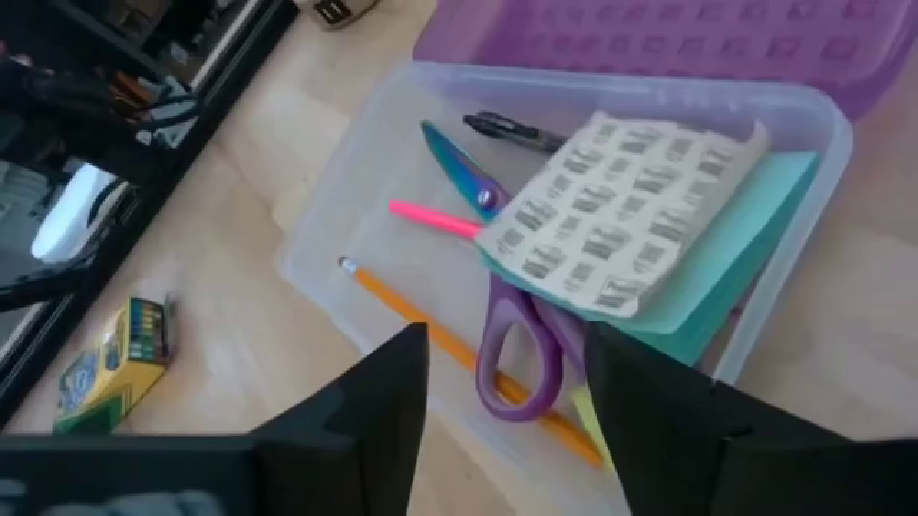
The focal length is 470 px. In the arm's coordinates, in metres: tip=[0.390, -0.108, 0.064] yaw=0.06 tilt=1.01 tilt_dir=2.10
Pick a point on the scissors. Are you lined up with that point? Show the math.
Scissors: at (555, 328)
Going straight down, the gripper lands at: (607, 393)
Error right in the picture ~ -0.007 m
Error up in the picture ~ 0.017 m
Picture right, in the arm's axes = (cos(yaw), sin(yaw)) = (cos(0.06), sin(0.06)) = (0.998, 0.060)
Picture up, in the arm's axes = (-sin(yaw), cos(yaw)) = (-0.060, 0.998)
Move = error right * picture right + error up * picture up = -0.007 * (0.998, 0.060) + 0.017 * (-0.060, 0.998) = (-0.008, 0.017) m
New position = tip + move = (0.390, -0.108) + (-0.008, 0.017) = (0.382, -0.091) m
Length of the move = sqrt((-0.008)**2 + 0.017**2) = 0.019 m
Lined up (within 0.02 m)? 0.019 < 0.02, so yes
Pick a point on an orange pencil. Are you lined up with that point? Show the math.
Orange pencil: at (575, 439)
Going straight down, the gripper lands at: (607, 393)
Error right in the picture ~ -0.010 m
Error up in the picture ~ -0.014 m
Picture right, in the arm's axes = (cos(yaw), sin(yaw)) = (cos(0.06), sin(0.06)) = (0.998, 0.060)
Picture up, in the arm's axes = (-sin(yaw), cos(yaw)) = (-0.060, 0.998)
Move = error right * picture right + error up * picture up = -0.010 * (0.998, 0.060) + (-0.014) * (-0.060, 0.998) = (-0.009, -0.015) m
New position = tip + move = (0.390, -0.108) + (-0.009, -0.015) = (0.381, -0.123) m
Length of the move = sqrt((-0.009)**2 + (-0.015)**2) = 0.017 m
Lined up (within 0.02 m)? 0.017 < 0.02, so yes
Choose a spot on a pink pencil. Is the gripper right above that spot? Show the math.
Pink pencil: at (419, 214)
Going straight down, the gripper lands at: (607, 393)
Error right in the picture ~ -0.078 m
Error up in the picture ~ 0.097 m
Picture right, in the arm's axes = (cos(yaw), sin(yaw)) = (cos(0.06), sin(0.06)) = (0.998, 0.060)
Picture up, in the arm's axes = (-sin(yaw), cos(yaw)) = (-0.060, 0.998)
Move = error right * picture right + error up * picture up = -0.078 * (0.998, 0.060) + 0.097 * (-0.060, 0.998) = (-0.084, 0.092) m
New position = tip + move = (0.390, -0.108) + (-0.084, 0.092) = (0.306, -0.016) m
Length of the move = sqrt((-0.084)**2 + 0.092**2) = 0.125 m
Lined up (within 0.02 m)? 0.125 >= 0.02, so no
